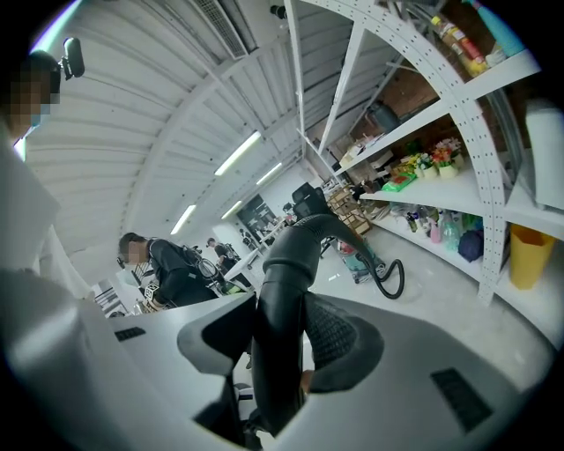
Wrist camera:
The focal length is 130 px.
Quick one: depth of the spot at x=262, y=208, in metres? Around 5.249 metres.
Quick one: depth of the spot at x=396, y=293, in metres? Around 0.835 metres.
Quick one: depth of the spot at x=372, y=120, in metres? Around 0.621 metres.
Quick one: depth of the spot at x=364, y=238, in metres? Around 1.160 metres.
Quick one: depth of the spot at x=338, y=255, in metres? Around 1.886 metres.
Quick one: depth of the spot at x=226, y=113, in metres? Around 1.599 metres.
